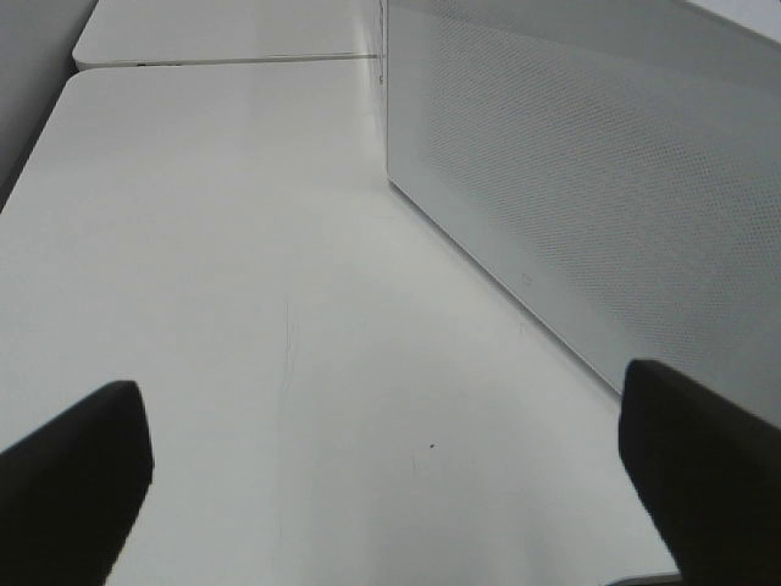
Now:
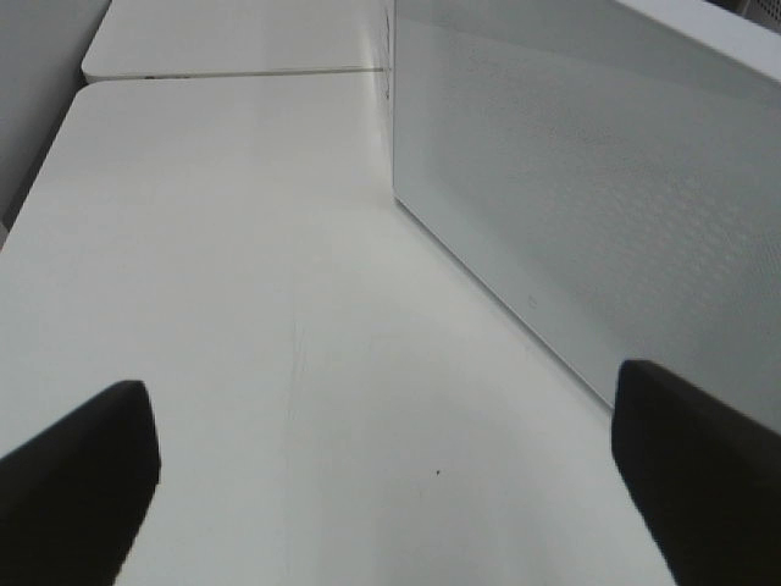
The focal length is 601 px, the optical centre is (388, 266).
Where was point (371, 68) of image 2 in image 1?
[365, 55]
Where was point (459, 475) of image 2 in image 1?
[454, 456]
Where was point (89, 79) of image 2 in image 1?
[80, 67]
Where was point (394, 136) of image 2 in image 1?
[387, 116]
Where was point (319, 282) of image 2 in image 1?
[312, 266]
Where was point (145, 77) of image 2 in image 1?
[137, 65]
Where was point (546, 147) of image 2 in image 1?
[540, 118]
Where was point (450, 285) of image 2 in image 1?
[445, 267]
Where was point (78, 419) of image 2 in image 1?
on the gripper
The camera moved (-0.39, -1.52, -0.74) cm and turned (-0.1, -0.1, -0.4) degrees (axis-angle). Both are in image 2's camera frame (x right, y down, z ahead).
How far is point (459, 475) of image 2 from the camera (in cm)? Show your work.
Match in image 1: (454, 456)
Lens distortion: small
Without the rotation = (454, 456) rotated by (0.1, 0.1, 0.4) degrees = (454, 455)
Shift in y = 455 - 475 = -20 px
Pixels from centre = 455 - 266 = 189 px
Depth = (focal length * move down - pixels from centre * move ahead) / shift = (601 * (-1.52) - 189 * (-0.74)) / (-20) = (-913.52 - (-139.86)) / (-20) = -773.66 / (-20) = 38.7 cm
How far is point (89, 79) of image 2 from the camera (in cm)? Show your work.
Match in image 1: (80, 67)
Lens distortion: small
Without the rotation = (80, 67) rotated by (0.1, 0.1, 0.4) degrees = (83, 64)
Shift in y = 64 - 79 = -15 px
Pixels from centre = 64 - 266 = -202 px
Depth = (focal length * move down - pixels from centre * move ahead) / shift = (601 * (-1.52) - (-202) * (-0.74)) / (-15) = (-913.52 - 149.48) / (-15) = -1063 / (-15) = 70.9 cm
